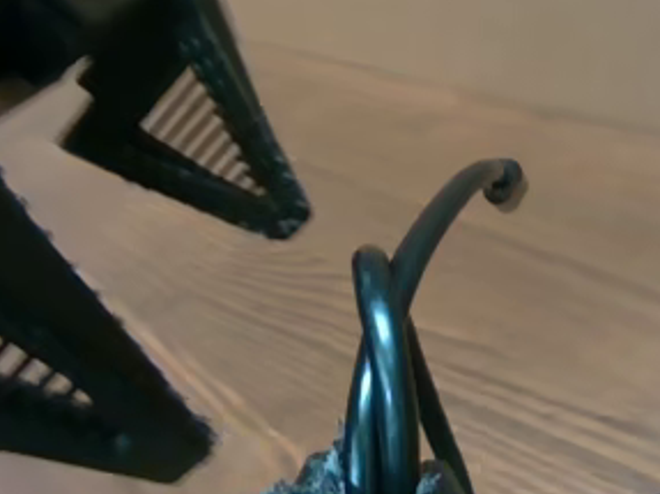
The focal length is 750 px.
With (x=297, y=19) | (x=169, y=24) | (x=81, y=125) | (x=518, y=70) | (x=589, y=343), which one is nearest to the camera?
(x=169, y=24)

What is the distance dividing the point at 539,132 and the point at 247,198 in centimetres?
45.6

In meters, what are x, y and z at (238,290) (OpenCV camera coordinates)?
(-0.066, 0.032, 0.564)

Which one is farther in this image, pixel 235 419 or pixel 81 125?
pixel 235 419

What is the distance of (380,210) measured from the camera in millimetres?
597

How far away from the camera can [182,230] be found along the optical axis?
2.154 feet

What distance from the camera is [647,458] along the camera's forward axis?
35.4cm

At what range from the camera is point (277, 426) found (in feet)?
1.458

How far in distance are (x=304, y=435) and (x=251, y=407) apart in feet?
0.152

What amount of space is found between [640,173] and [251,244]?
1.008ft

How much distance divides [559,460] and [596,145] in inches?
11.99

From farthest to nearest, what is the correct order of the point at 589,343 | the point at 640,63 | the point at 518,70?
the point at 518,70 > the point at 640,63 > the point at 589,343

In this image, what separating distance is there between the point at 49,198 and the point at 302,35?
0.350 metres

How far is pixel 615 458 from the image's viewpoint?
36.0 cm

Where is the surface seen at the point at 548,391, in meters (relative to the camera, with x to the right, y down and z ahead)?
(0.121, 0.080, 0.405)

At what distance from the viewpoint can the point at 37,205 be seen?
2.545 ft

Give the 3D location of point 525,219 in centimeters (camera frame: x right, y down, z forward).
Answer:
(14.3, -2.0, 53.3)

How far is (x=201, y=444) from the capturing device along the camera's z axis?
14.8cm

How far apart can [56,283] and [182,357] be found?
1.321ft

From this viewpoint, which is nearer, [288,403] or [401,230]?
[288,403]

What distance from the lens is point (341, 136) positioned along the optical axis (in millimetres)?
718

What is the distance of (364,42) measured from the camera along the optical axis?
2.680 feet

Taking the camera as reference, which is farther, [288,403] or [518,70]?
[518,70]
